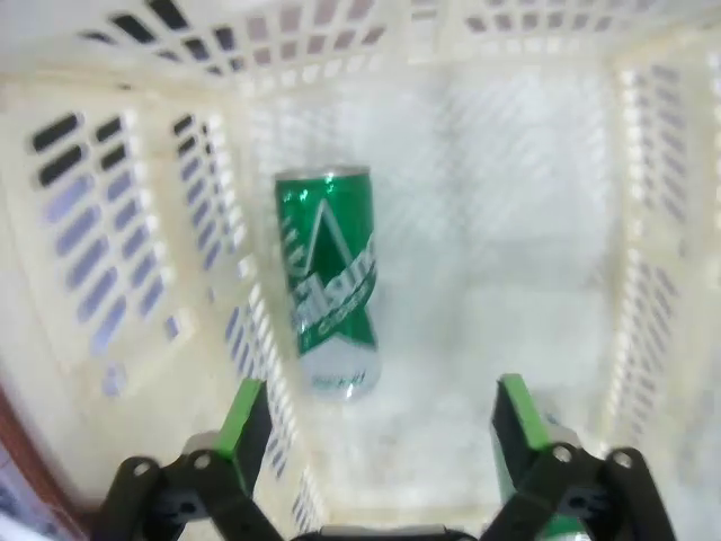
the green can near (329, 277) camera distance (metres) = 0.204
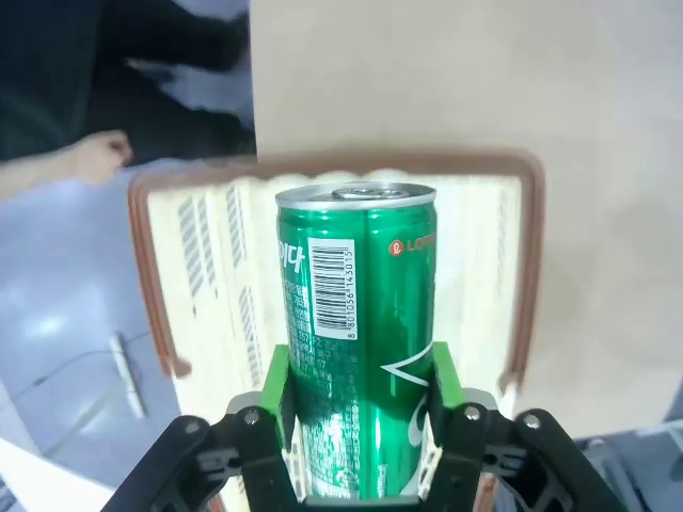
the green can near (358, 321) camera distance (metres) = 0.108
